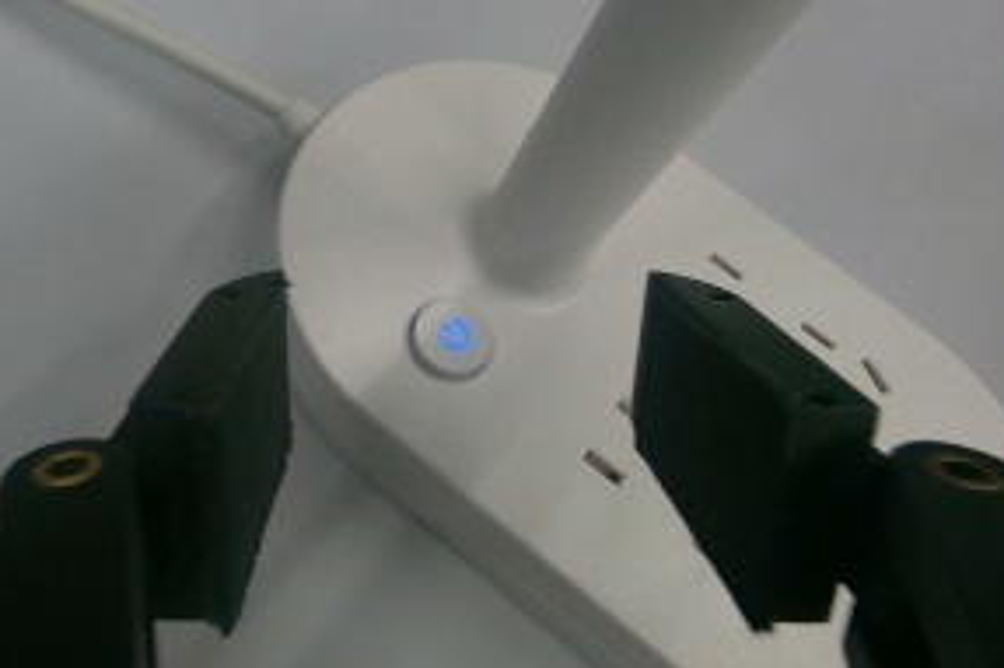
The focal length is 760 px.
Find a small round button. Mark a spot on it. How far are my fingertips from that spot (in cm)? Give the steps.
Where the fingertips would meet: pixel (460, 330), depth ≈ 11.4 cm
Small round button: pixel (449, 323), depth ≈ 14.2 cm
Forward = object depth - fingertip depth = 14.2 - 11.4 = 2.8 cm
Right of the fingertips ≈ 0.0 cm
Down from the fingertips ≈ 0.1 cm
Total distance = √(forward² + right² + down²) = √(2.8² + 0.0² + 0.1²) = 2.8 cm
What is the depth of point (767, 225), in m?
0.173
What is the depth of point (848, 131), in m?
0.240
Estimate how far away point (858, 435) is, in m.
0.069
